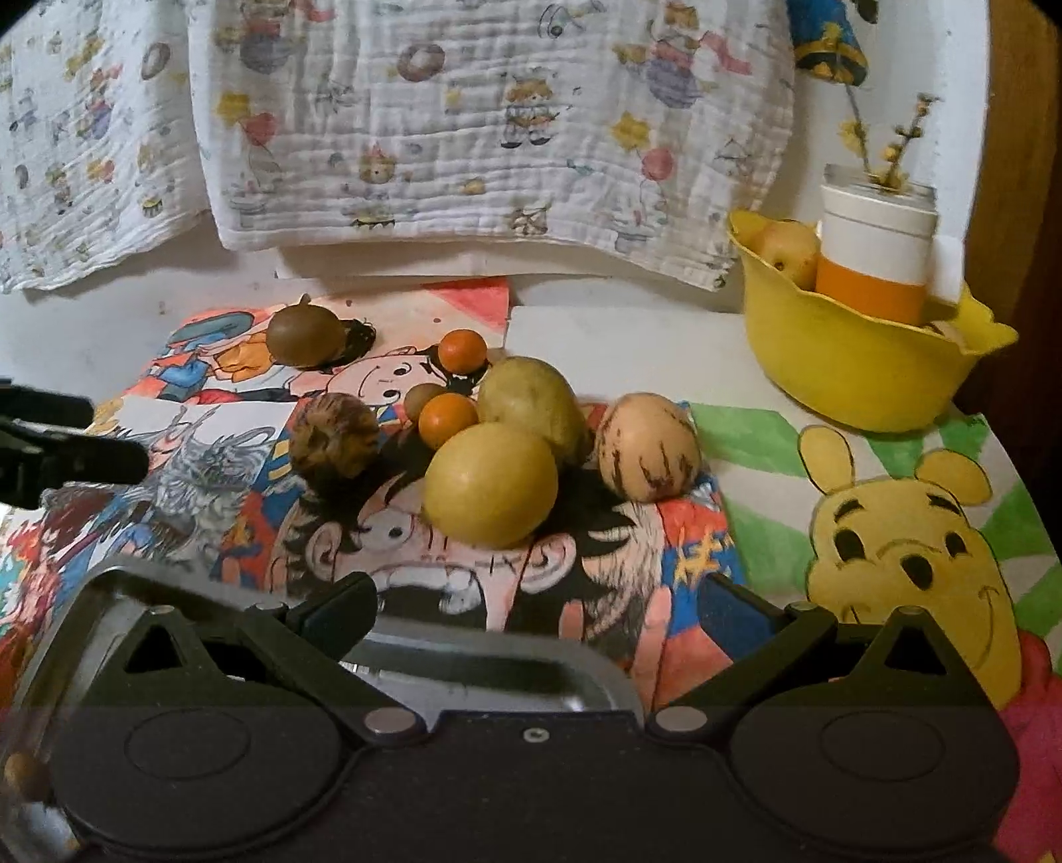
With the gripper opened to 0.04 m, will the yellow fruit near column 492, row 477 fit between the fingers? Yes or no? No.
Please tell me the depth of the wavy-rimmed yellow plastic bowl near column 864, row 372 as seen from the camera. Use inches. 9.5 in.
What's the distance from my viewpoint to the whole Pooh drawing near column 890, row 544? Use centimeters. 22.1 cm.
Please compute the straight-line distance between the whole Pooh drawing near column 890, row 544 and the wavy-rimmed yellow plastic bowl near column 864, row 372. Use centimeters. 9.9 cm.
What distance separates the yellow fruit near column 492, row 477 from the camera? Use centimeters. 20.8 cm.
